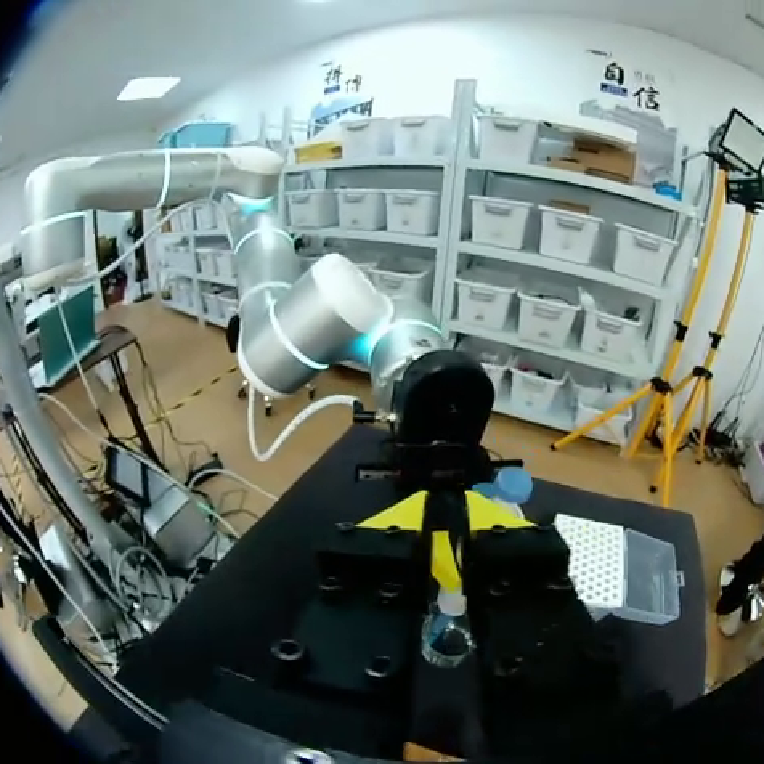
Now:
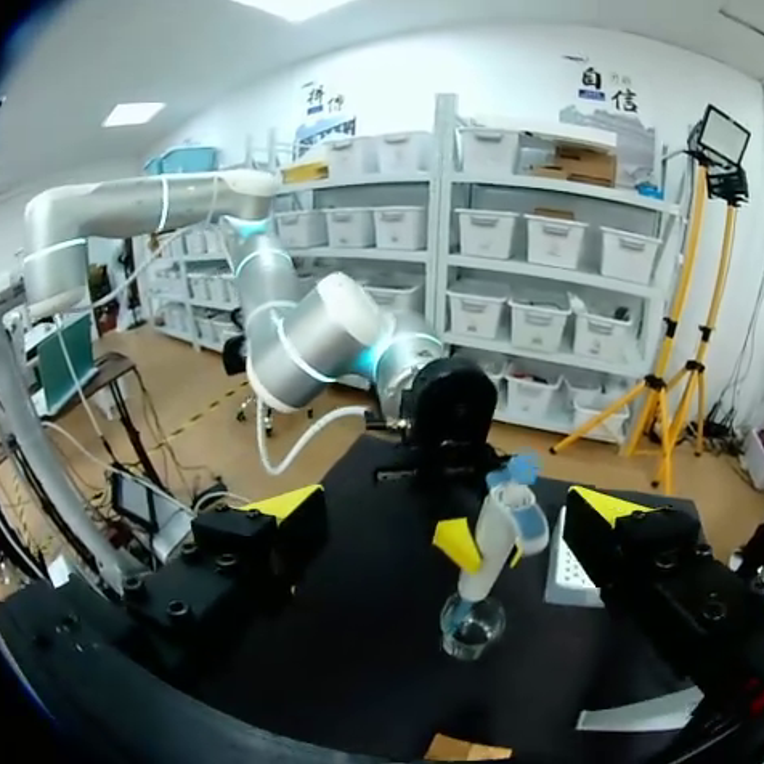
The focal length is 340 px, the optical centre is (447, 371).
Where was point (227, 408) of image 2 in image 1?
[228, 384]
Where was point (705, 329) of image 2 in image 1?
[715, 336]
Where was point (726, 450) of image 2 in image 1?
[726, 460]
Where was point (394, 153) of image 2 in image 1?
[410, 136]
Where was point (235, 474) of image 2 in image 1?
[232, 451]
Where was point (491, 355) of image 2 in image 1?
[497, 346]
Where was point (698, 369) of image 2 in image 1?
[706, 376]
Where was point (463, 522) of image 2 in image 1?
[445, 535]
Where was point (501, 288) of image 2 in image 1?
[511, 278]
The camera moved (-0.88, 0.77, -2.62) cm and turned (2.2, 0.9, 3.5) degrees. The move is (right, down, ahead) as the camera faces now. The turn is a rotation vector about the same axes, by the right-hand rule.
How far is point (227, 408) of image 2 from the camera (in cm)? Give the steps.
Match in image 1: (228, 384)
Lens distortion: too large to triangulate
Depth ≈ 194.7 cm
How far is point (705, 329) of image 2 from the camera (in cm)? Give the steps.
Match in image 1: (715, 336)
Lens distortion: too large to triangulate
Depth ≈ 134.4 cm
